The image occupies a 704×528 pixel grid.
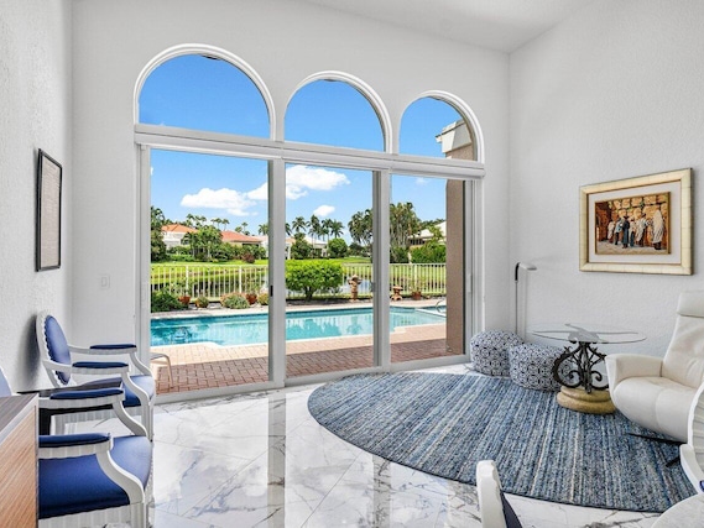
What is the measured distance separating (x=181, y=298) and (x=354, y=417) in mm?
1889

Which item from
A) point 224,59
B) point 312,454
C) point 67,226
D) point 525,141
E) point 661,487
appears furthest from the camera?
point 525,141

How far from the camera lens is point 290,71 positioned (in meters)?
4.45

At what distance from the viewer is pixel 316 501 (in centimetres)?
238

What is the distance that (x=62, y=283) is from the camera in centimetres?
341

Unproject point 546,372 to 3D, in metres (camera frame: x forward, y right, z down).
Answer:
(4.30, 1.83, 1.03)

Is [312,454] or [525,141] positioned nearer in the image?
[312,454]

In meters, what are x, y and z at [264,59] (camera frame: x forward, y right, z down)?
(4.34, -0.82, -1.91)

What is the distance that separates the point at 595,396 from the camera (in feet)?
12.2

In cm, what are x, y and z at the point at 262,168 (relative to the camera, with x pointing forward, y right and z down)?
(446, -86, -92)

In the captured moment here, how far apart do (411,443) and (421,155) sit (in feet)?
10.6

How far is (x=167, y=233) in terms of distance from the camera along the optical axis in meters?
4.13

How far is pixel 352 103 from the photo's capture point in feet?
16.1

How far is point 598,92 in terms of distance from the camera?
445cm

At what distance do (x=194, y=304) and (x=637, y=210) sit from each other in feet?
13.5

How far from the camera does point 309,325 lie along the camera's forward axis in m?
4.80

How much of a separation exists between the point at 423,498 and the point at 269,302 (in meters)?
2.53

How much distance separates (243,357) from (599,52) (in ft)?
15.0

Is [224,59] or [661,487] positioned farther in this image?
[224,59]

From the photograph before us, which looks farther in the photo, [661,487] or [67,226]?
[67,226]

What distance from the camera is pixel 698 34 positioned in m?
3.62

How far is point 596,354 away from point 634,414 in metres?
0.88

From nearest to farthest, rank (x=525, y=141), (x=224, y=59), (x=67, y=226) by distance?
(x=67, y=226) → (x=224, y=59) → (x=525, y=141)
